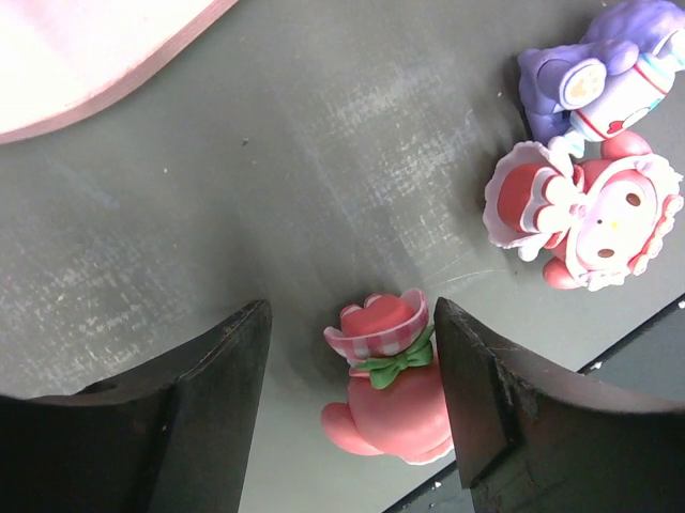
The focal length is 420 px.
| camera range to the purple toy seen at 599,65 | 126 mm |
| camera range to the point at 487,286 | 175 mm |
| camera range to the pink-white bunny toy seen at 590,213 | 141 mm |
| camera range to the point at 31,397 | 139 mm |
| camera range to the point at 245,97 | 138 mm |
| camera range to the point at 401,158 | 155 mm |
